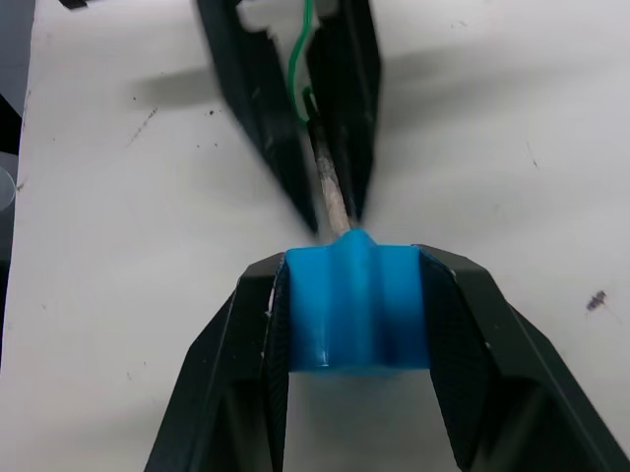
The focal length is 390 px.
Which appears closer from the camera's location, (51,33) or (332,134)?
(332,134)

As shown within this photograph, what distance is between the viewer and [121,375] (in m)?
0.104

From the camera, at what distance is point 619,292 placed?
11.1 centimetres

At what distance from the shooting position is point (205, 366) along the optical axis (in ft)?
0.203

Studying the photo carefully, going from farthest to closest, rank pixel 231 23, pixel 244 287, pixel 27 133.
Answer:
pixel 27 133
pixel 231 23
pixel 244 287

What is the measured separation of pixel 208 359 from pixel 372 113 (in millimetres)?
75

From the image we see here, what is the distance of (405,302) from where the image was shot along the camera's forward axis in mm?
86

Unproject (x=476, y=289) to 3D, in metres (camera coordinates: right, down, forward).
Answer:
(0.030, 0.010, 0.070)

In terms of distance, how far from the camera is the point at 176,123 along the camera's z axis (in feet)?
0.460

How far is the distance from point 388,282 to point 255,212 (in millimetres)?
53

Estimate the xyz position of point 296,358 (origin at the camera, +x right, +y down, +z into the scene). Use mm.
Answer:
(-4, 26, 81)

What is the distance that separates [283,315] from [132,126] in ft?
0.344

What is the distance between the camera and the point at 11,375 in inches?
4.14

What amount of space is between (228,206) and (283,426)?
7.2 cm

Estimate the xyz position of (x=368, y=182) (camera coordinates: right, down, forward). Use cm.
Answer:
(1.5, -1.4, 10.7)

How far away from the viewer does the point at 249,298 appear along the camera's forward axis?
72mm

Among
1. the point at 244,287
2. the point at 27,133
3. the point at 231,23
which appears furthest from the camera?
the point at 27,133

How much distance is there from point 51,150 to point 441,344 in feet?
0.473

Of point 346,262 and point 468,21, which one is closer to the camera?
point 346,262

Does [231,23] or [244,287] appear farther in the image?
[231,23]

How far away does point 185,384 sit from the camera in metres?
0.060

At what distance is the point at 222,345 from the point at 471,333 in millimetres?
41

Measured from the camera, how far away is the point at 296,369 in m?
0.080
